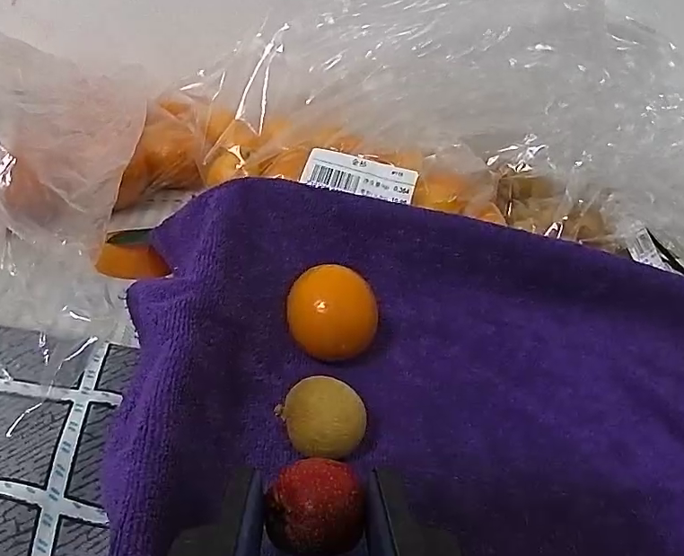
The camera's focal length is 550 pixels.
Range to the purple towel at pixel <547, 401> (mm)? 209 millimetres
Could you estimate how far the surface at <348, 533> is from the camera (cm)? 10.5 centimetres
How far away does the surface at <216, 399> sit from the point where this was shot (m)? 0.152 metres
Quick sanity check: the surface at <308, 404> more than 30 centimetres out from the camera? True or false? false
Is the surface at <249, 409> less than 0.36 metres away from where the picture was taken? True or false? true
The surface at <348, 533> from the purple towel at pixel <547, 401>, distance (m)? 0.132 metres
